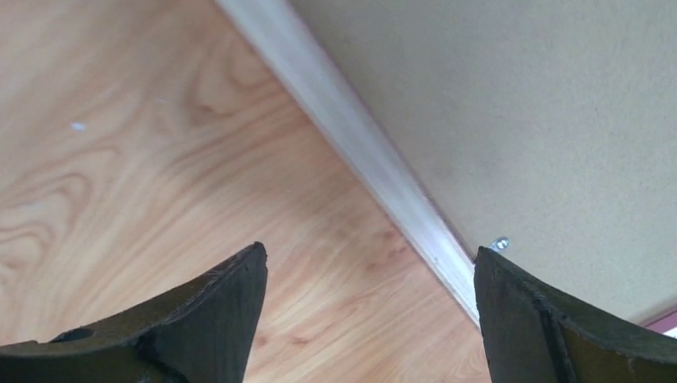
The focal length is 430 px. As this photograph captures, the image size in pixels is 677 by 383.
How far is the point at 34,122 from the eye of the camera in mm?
157

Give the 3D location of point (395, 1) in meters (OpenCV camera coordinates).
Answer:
(0.019, -0.062, 0.140)

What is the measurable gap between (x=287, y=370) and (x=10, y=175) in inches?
6.11

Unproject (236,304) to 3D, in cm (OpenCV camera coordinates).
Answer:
(-2.7, 3.0, 11.5)

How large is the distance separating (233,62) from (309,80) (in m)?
0.027

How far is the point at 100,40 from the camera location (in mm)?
145

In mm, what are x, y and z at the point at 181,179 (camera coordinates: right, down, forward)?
(-61, -4, 172)

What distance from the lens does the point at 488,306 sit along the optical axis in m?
0.126

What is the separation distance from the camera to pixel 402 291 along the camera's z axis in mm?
211

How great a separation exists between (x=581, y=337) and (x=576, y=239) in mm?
142

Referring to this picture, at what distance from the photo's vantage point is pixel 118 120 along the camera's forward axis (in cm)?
15.9

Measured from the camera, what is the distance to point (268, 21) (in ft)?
0.460

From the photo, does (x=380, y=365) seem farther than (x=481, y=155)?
Yes

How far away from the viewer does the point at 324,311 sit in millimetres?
214

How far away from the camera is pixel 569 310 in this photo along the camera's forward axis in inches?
3.40

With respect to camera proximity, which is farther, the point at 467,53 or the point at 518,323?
the point at 467,53

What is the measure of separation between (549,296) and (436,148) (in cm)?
8.6

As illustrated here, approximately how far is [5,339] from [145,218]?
100 millimetres

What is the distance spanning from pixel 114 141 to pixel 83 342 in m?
0.111

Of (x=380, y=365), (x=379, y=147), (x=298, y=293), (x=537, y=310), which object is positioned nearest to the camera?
(x=537, y=310)

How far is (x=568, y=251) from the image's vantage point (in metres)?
0.197

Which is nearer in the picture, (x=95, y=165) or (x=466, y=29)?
(x=466, y=29)

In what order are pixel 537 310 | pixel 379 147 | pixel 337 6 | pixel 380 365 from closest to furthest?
pixel 537 310
pixel 337 6
pixel 379 147
pixel 380 365
